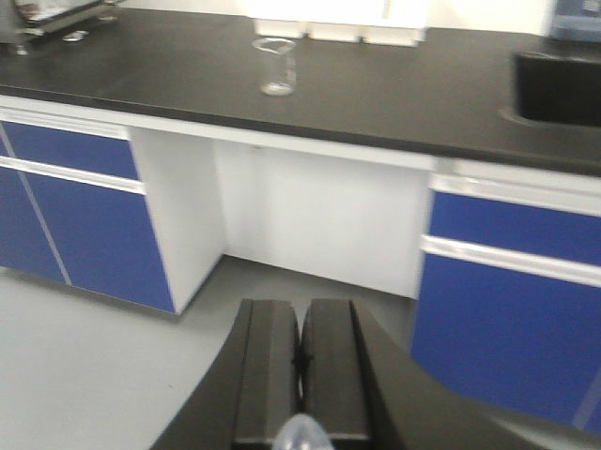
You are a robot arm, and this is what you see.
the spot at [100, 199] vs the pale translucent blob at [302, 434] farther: the spot at [100, 199]
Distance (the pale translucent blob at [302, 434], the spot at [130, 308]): 156.8 cm
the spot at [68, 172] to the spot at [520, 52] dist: 117.7 cm
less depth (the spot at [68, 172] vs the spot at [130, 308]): the spot at [68, 172]
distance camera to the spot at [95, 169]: 112.9 cm
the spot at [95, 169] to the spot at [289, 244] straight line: 65.0 cm
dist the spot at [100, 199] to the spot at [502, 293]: 96.3 cm
